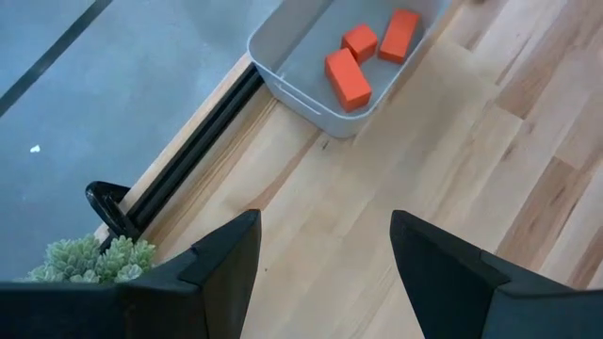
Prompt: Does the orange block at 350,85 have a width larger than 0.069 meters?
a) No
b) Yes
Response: a

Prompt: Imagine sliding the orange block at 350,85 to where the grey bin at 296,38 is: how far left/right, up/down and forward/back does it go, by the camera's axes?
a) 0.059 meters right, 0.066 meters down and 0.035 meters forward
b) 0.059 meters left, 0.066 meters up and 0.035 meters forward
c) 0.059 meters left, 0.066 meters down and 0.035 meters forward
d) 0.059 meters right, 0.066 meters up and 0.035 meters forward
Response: b

